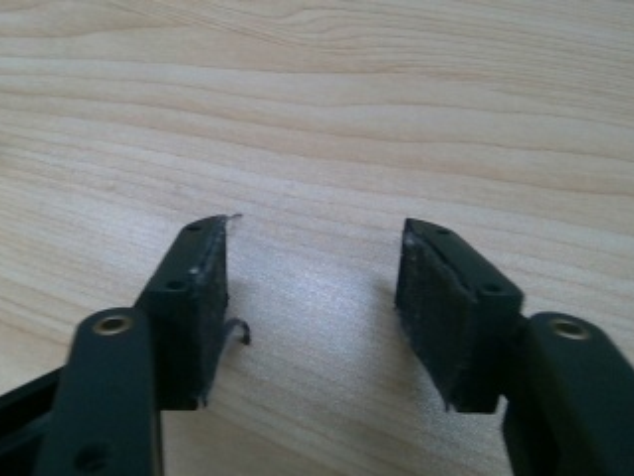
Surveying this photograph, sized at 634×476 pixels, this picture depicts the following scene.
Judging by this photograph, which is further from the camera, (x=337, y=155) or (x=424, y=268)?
(x=337, y=155)

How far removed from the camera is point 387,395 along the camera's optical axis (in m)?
0.10

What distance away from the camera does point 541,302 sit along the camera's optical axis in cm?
11.5

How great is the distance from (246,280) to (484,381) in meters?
0.06

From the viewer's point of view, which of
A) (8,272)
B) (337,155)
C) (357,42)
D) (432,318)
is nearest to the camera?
(432,318)

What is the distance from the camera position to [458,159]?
0.14 metres

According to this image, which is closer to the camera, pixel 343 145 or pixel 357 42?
pixel 343 145

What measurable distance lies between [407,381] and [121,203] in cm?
8.9

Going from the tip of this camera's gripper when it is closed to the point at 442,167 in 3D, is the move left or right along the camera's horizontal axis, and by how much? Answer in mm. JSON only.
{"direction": "right", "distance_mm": 39}

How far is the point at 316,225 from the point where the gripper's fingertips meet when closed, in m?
0.01

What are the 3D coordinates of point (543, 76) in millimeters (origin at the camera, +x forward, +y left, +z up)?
(161, -81, 58)

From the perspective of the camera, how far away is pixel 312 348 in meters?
0.10

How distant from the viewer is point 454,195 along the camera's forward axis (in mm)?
130

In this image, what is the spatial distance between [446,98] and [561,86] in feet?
0.14

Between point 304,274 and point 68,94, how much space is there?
0.337 feet

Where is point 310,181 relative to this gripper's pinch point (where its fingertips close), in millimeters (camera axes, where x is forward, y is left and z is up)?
(16, 1, 23)

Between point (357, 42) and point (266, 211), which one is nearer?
point (266, 211)

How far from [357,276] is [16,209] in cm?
9.7

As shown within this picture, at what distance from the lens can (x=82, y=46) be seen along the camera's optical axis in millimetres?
151

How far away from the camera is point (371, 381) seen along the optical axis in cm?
10.1

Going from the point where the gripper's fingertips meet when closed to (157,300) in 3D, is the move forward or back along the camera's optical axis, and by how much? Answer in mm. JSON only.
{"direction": "back", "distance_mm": 46}

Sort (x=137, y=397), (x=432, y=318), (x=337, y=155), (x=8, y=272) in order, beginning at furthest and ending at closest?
(x=337, y=155), (x=8, y=272), (x=432, y=318), (x=137, y=397)

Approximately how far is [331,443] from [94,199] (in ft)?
0.30

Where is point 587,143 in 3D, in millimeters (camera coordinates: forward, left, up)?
(145, -86, 30)

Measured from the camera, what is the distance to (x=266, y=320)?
106 mm

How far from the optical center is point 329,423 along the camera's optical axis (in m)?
0.10

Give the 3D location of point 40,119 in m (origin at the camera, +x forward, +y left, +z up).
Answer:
(0.132, 0.090, 0.038)
